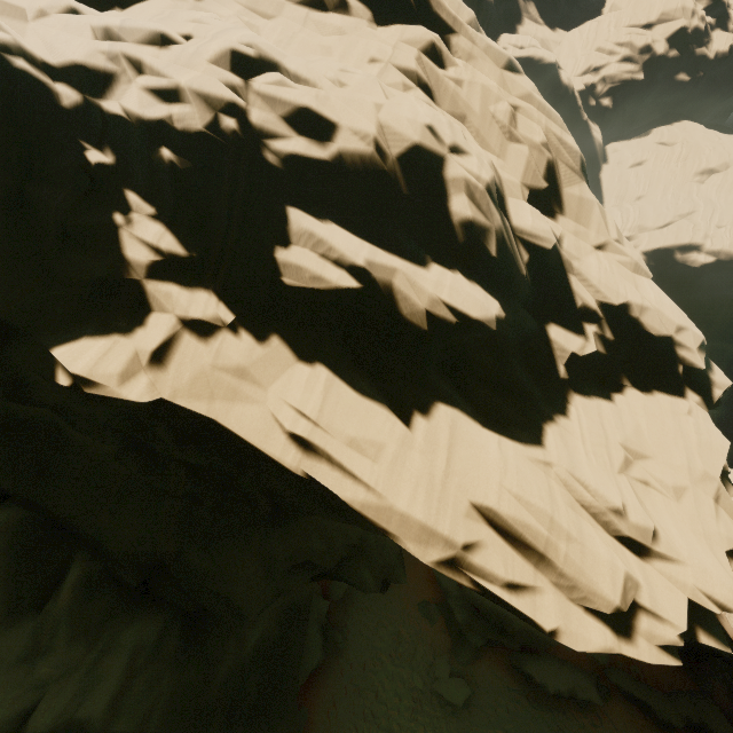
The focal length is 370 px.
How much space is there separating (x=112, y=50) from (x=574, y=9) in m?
79.8

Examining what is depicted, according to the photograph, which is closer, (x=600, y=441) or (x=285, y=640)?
(x=600, y=441)

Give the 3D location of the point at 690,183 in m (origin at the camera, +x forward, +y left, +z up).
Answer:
(47.19, -41.66, 23.52)

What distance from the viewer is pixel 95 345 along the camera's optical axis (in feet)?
25.2

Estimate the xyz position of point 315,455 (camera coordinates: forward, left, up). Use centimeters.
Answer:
(809, 113, -196)

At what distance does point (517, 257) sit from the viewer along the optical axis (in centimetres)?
1011

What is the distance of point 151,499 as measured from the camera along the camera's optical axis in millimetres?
10672

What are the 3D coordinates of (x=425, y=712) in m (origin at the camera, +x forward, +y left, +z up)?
(17.06, -2.75, -16.13)

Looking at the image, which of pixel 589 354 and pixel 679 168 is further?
pixel 679 168

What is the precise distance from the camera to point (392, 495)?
7.80 m

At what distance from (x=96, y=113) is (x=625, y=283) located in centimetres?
1560

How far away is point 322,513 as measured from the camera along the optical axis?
10250 mm

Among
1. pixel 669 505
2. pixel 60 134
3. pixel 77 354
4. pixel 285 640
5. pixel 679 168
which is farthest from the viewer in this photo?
pixel 679 168

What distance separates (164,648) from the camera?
400 inches

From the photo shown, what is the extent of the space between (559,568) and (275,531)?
303 inches

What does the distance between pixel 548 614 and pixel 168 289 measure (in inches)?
436

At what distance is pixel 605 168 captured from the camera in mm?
51062

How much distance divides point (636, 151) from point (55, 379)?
68054 mm

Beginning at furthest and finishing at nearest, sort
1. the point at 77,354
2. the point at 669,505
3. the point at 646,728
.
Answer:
the point at 646,728 → the point at 669,505 → the point at 77,354

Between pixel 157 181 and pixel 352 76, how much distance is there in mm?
5601

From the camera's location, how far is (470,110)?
39.5ft

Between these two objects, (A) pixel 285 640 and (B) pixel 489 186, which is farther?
(A) pixel 285 640

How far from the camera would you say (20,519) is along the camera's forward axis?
9.75 m
